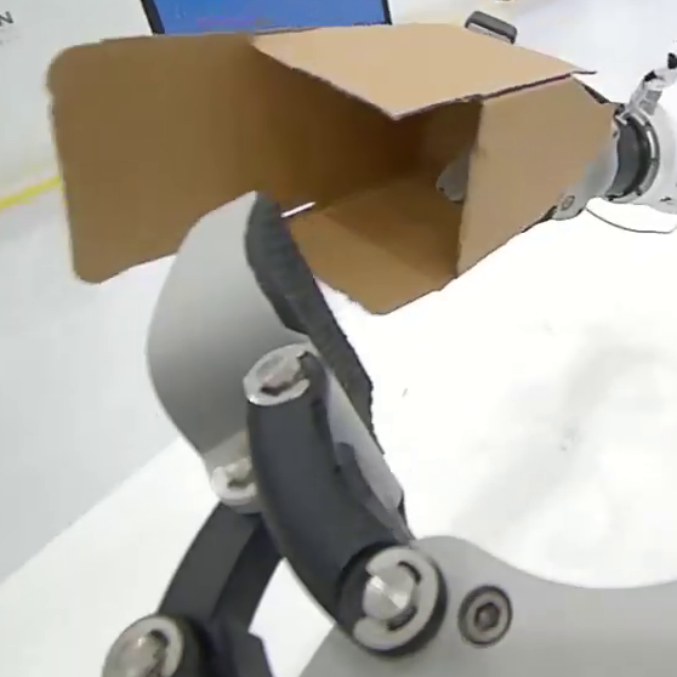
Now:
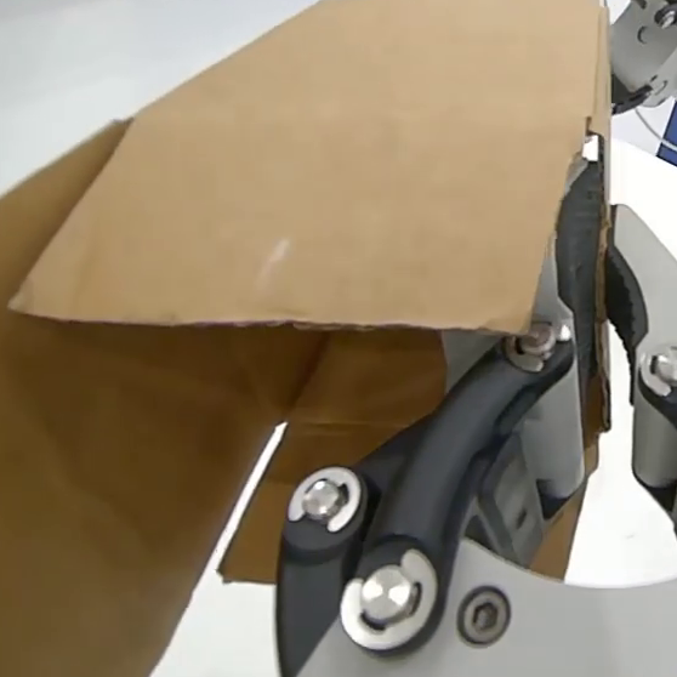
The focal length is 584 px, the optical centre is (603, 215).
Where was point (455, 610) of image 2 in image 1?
on the gripper
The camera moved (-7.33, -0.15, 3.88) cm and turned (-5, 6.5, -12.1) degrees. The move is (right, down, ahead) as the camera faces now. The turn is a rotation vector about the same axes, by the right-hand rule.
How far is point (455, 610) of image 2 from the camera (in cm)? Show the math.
In image 1: it moves with the camera, so can't triangulate
Estimated depth ~ 6.0 cm
